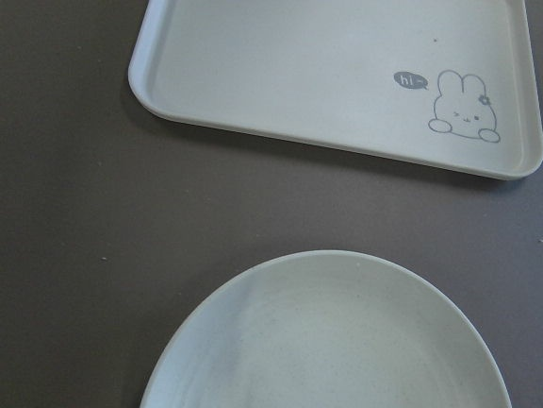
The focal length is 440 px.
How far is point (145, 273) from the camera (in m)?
0.258
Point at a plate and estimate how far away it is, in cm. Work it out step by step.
Position in the image: (330, 349)
Endpoints: (163, 351), (489, 351)
Size in the image = 489 - 163 = 326 px
Actual size ≈ 18.0 cm
Depth = focal length × actual size / size in the image = 440 × 18.0 / 326 = 24.3 cm
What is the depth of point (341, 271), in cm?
26.0
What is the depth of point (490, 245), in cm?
31.1
